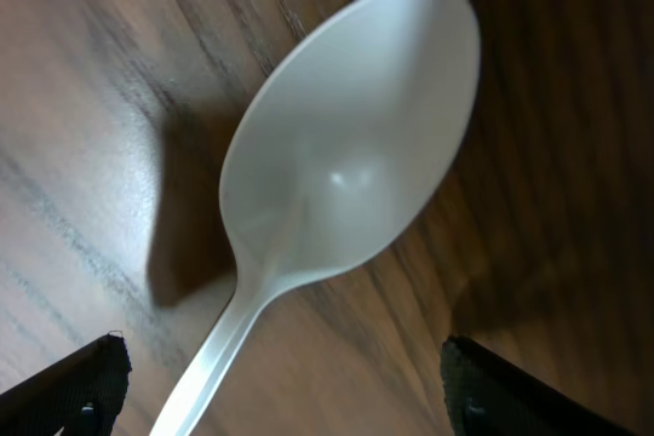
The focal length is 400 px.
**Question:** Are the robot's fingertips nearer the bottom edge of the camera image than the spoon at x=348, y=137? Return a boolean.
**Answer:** true

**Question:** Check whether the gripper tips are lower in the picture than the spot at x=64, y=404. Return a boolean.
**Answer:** false

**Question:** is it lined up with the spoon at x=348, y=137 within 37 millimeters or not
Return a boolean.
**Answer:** false

